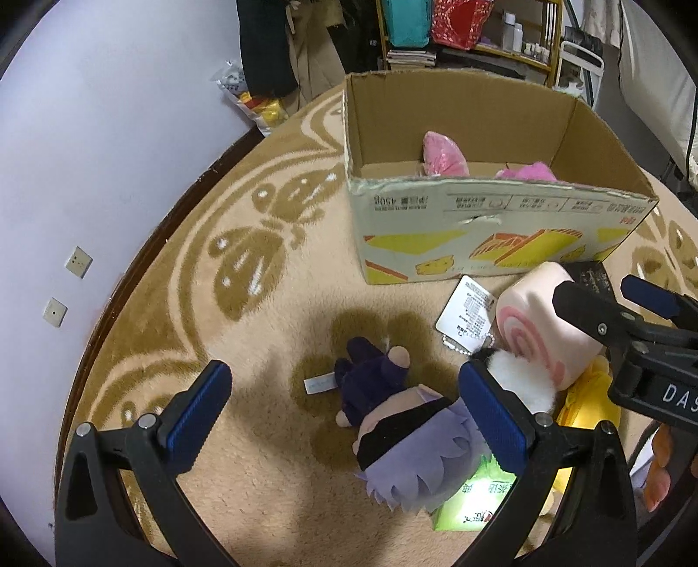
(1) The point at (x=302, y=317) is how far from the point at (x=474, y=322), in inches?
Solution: 5.1 inches
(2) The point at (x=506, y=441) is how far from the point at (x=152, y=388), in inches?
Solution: 11.0 inches
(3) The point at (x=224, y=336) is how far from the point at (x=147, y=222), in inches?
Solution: 37.3 inches
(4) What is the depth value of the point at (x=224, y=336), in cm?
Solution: 21.5 centimeters
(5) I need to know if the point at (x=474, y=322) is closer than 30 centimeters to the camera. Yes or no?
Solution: yes
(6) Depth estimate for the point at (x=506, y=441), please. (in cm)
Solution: 6.2 centimeters
